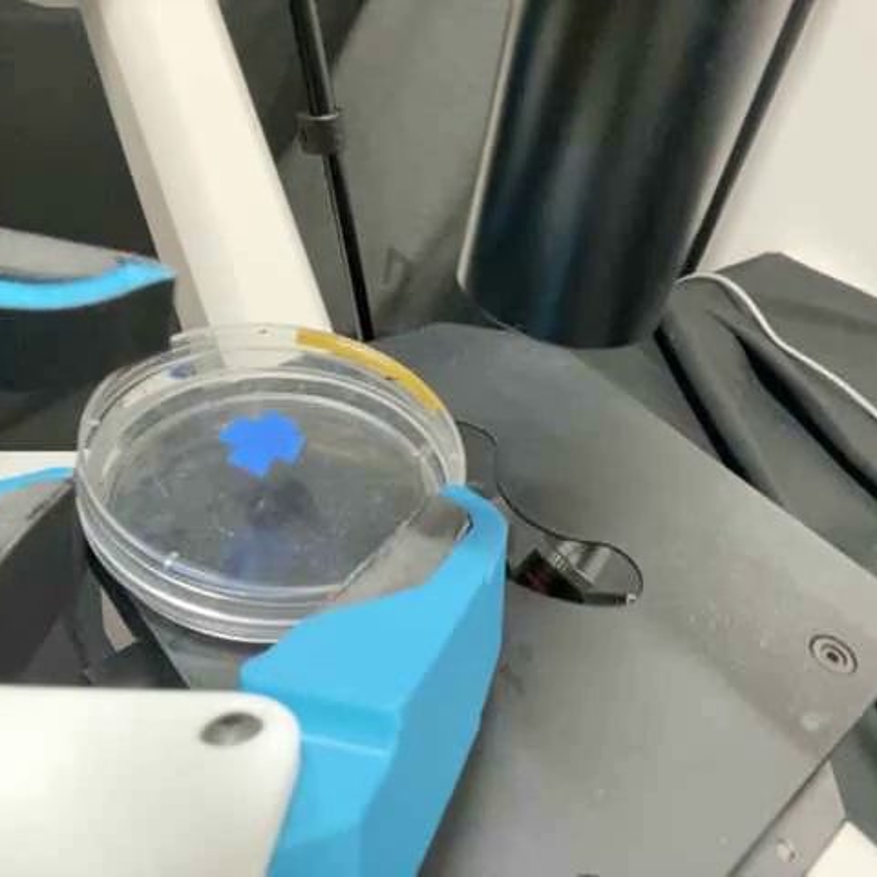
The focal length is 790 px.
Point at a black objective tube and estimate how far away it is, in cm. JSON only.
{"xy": [618, 95], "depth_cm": 13.3}
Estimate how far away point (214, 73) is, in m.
0.271
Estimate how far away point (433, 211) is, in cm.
98.1
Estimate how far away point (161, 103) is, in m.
0.263
